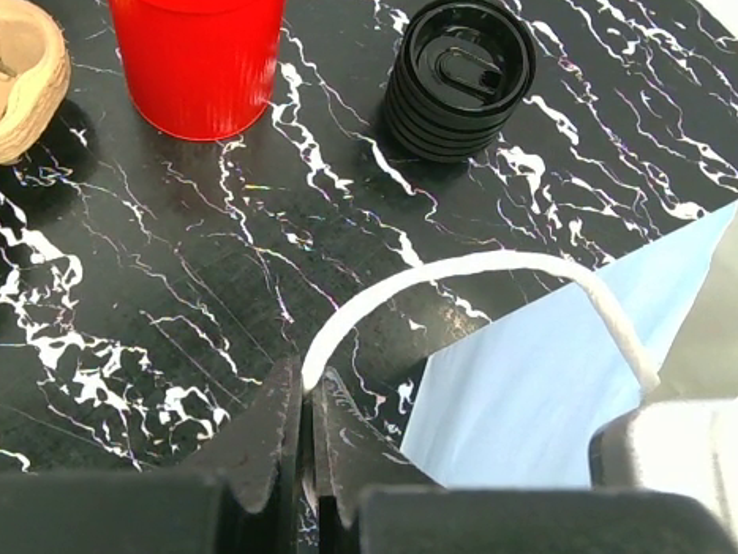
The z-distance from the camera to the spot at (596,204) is 501 mm.
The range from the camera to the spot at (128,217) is 408 mm.
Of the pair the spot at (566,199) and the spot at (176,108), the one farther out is the spot at (566,199).
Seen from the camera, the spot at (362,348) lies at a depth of 421 mm.
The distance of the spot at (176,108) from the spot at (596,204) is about 326 mm.
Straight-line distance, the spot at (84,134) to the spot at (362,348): 243 mm.
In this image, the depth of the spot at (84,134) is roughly 417 mm.
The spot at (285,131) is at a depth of 454 mm.
